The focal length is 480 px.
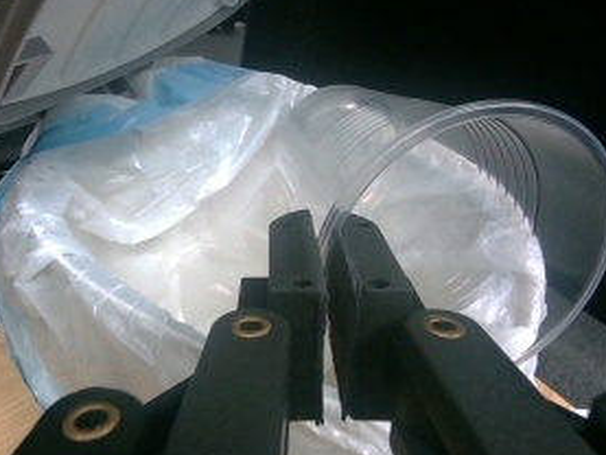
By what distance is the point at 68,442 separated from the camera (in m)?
0.051

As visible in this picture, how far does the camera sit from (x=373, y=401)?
8.3 centimetres

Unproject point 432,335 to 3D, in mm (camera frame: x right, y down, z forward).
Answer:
(19, 16, 71)

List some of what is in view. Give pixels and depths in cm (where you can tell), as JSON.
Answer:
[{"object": "pale blue bag", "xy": [141, 193], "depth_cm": 22.7}, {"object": "clear plastic cup", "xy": [480, 180]}]

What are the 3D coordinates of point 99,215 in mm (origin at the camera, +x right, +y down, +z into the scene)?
(-96, -6, 217)

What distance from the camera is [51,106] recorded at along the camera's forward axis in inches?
7.00

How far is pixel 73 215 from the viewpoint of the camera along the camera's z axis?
194 mm

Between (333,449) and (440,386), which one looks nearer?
(440,386)

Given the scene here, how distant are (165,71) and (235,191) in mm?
84

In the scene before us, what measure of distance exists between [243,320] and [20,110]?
140mm

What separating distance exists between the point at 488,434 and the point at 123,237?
215mm

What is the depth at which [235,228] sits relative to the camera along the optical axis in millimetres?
297

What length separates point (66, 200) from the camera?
0.176 m

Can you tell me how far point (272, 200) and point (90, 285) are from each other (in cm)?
17.0

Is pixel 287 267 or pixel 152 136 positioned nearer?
pixel 287 267

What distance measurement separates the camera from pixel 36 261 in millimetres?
150

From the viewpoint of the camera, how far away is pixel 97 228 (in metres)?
0.219

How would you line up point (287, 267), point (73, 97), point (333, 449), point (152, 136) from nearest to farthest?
point (287, 267) → point (333, 449) → point (73, 97) → point (152, 136)
